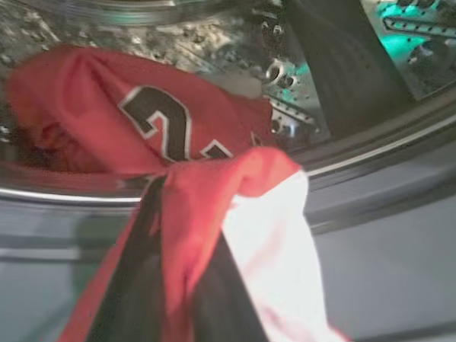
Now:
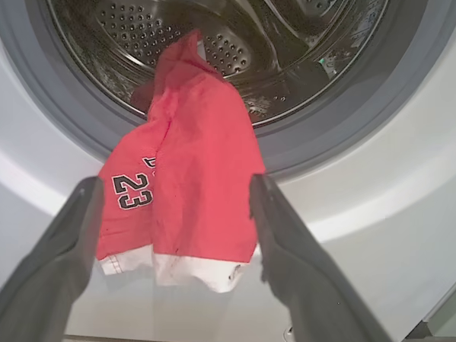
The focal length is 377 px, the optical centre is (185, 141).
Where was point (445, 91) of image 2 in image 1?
out of view
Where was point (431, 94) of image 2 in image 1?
out of view
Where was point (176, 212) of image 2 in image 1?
out of view
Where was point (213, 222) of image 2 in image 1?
out of view
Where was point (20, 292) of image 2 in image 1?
on the gripper
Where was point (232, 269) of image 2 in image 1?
out of view
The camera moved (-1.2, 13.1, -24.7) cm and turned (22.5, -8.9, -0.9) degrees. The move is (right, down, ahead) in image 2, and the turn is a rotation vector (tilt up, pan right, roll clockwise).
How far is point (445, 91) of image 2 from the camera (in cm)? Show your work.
In image 1: out of view, so can't triangulate
Estimated depth: about 28.9 cm
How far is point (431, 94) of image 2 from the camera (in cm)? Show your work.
In image 1: out of view, so can't triangulate
Estimated depth: about 29.2 cm
